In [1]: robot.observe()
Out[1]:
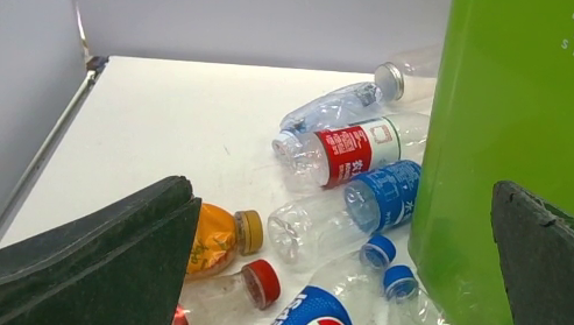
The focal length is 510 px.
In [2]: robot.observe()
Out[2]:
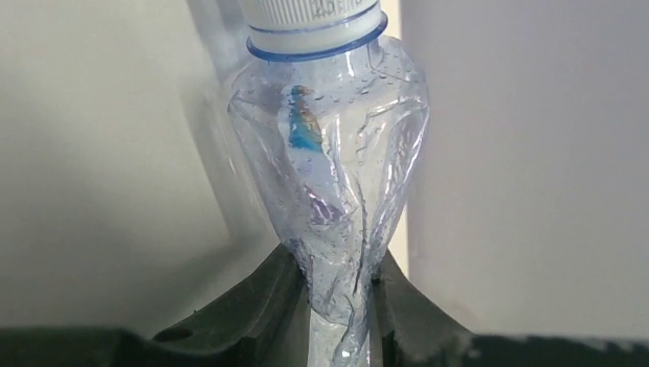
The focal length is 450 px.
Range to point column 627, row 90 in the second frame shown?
0.182 m

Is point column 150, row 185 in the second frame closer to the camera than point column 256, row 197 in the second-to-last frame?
Yes

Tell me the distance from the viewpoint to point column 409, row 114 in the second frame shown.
0.109 m

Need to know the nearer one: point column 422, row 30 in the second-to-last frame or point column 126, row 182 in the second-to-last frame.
Point column 126, row 182 in the second-to-last frame

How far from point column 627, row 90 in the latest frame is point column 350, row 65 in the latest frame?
0.147 m

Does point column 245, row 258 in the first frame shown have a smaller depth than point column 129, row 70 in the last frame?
No

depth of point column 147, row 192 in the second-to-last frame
0.132 m

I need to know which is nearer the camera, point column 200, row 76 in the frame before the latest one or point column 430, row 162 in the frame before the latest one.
Point column 430, row 162 in the frame before the latest one

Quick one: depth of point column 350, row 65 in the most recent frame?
0.101 m

